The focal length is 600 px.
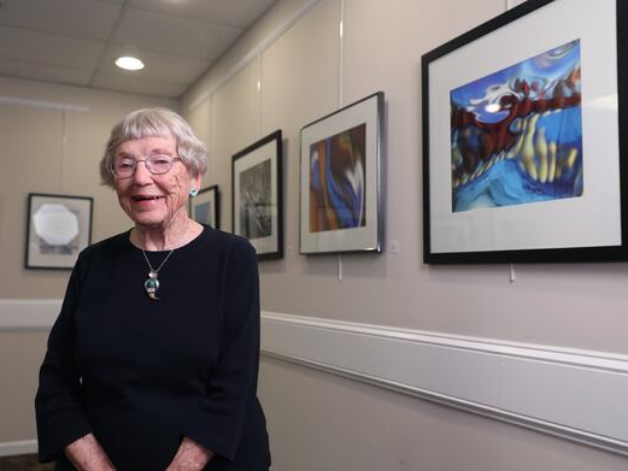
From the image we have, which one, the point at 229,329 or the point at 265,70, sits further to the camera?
the point at 265,70

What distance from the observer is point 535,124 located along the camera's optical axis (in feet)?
5.81

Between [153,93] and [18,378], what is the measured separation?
2.71 metres

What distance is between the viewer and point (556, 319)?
5.60ft

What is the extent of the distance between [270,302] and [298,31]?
159 centimetres

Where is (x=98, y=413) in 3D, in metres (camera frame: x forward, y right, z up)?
(1.41, -0.51, -0.42)

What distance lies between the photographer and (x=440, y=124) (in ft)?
7.12

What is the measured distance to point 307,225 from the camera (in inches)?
122

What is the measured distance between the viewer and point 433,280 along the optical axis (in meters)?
2.20

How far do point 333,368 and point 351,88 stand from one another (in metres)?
1.31

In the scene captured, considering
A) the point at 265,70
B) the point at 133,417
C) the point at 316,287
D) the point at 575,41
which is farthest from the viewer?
the point at 265,70

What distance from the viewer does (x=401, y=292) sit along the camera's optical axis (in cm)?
238

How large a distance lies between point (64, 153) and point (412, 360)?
13.5 ft

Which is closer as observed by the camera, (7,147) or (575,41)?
(575,41)

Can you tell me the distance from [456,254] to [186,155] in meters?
1.02

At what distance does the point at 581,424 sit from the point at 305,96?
222 cm

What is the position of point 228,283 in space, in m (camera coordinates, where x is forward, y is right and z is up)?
(1.44, -0.21, -0.12)

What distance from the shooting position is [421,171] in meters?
2.29

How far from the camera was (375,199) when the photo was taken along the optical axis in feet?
8.21

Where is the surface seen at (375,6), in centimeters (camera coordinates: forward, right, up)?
(264, 27, 101)

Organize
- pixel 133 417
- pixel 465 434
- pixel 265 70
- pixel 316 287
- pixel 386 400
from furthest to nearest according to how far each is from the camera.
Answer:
pixel 265 70, pixel 316 287, pixel 386 400, pixel 465 434, pixel 133 417

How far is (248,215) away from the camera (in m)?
3.92

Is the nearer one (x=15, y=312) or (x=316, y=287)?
(x=316, y=287)
